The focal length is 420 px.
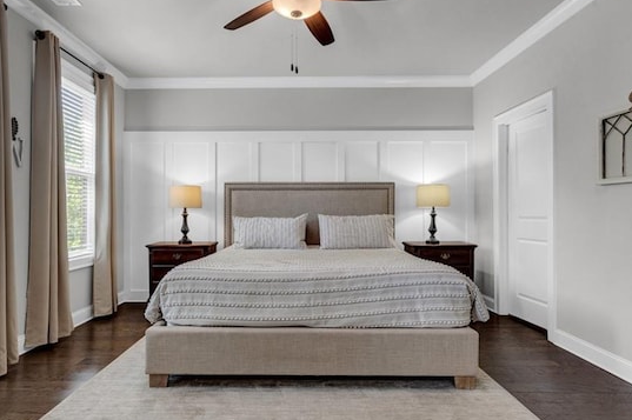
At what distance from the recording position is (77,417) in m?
2.11

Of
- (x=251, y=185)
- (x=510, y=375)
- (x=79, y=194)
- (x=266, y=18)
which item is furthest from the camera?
(x=251, y=185)

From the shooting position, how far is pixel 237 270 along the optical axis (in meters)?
2.58

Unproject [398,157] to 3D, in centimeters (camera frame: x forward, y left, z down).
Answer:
(493, -96, -62)

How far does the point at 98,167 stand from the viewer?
4.18m

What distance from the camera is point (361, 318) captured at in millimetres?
2494

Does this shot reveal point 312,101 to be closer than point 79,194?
No

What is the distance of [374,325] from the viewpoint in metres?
2.49

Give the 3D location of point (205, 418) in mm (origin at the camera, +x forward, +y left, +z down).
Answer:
(2110, 567, 1066)

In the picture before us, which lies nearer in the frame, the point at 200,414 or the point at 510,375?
the point at 200,414

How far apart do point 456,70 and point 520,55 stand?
844mm

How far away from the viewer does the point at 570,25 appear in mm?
3281

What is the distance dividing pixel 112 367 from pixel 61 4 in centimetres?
269

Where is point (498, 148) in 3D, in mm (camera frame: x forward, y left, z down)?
(4407, -1880, -631)

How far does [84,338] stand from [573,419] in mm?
3542

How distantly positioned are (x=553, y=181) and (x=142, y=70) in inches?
166

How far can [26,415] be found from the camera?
6.94 feet

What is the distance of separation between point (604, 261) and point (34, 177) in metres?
4.19

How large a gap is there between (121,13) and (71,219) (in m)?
1.91

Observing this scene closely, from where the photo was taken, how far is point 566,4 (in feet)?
10.6

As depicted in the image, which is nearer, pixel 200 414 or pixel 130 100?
pixel 200 414

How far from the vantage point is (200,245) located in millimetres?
4366

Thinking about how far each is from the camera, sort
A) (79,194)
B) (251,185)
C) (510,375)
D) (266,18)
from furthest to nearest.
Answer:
(251,185)
(79,194)
(266,18)
(510,375)
